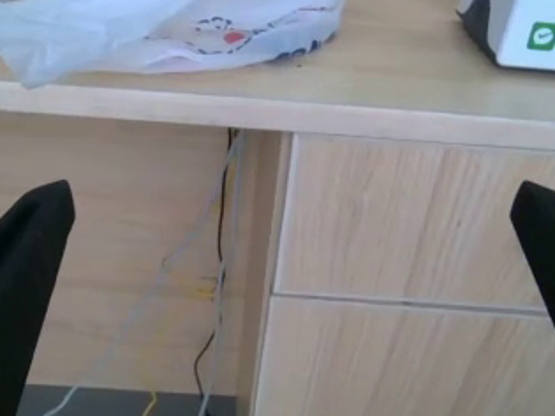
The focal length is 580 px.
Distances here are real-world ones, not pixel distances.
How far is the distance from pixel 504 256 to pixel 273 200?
0.162 meters

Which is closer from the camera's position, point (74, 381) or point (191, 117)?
point (191, 117)

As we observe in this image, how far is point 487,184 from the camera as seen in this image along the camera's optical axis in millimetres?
354

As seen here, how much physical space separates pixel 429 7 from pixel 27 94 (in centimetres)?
33.0

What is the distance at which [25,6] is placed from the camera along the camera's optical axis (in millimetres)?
262

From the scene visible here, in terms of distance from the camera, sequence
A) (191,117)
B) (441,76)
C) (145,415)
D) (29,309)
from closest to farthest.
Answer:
(29,309) < (191,117) < (441,76) < (145,415)

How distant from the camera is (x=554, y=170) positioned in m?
0.349

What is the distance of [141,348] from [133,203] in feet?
1.162

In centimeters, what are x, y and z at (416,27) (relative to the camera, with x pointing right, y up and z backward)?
(10.3, 13.5, -43.9)

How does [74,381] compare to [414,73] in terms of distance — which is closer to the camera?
[414,73]

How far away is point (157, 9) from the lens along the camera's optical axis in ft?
0.937

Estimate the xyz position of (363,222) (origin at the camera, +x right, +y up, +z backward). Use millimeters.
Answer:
(54, -10, -372)

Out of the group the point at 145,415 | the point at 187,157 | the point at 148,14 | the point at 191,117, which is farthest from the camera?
the point at 145,415

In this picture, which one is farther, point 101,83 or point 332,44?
point 332,44

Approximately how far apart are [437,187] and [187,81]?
163 mm

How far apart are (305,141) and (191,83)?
2.86 inches

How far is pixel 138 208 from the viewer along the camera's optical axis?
2.984ft

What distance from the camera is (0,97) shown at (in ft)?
1.018

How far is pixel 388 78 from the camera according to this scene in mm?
355

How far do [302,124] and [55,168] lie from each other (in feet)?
2.144

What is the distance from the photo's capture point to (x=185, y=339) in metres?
1.090

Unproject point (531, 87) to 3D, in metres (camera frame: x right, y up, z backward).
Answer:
(0.157, 0.075, -0.366)

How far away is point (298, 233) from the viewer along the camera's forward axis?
1.235 ft
